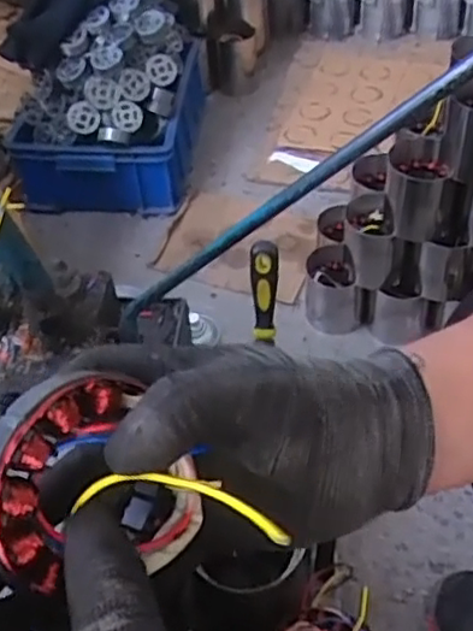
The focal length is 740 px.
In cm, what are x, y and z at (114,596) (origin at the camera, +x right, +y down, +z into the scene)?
(-3.9, 9.1, 24.9)

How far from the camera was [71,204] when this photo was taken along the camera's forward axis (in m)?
1.343

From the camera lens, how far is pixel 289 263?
47.81 inches

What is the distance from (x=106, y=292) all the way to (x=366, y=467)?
0.450m

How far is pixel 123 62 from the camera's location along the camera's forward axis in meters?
1.194

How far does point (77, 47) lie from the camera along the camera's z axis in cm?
117.2

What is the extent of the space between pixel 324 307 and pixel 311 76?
724mm

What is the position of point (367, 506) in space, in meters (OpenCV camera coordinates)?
(0.056, 0.081, 0.324)

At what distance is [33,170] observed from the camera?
4.168ft

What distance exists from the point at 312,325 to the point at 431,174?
294mm

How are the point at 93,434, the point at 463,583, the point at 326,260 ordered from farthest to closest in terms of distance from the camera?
the point at 326,260
the point at 463,583
the point at 93,434

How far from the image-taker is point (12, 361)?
633mm

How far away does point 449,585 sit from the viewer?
0.810 meters

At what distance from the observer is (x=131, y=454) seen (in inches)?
10.73

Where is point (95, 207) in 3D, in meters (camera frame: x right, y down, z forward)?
(-0.259, -0.199, 1.343)

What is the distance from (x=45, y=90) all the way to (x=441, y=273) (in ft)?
2.372

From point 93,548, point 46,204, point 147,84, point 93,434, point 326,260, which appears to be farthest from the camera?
point 46,204

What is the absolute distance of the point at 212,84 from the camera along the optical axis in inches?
61.82

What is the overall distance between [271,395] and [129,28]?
1.068m

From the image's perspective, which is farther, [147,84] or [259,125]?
[259,125]

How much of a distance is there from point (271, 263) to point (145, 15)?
63.8 centimetres

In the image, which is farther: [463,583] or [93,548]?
[463,583]

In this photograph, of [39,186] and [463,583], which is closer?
[463,583]
